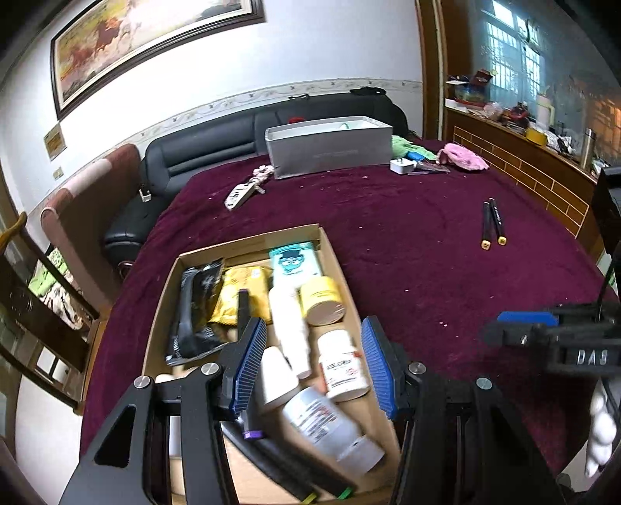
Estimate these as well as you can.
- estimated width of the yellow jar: 1.4 inches.
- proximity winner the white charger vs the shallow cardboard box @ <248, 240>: The shallow cardboard box.
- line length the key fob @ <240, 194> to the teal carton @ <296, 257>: 9.7 inches.
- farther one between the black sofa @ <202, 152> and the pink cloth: The black sofa.
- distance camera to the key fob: 17.7 inches.
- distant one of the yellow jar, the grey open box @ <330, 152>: The grey open box.
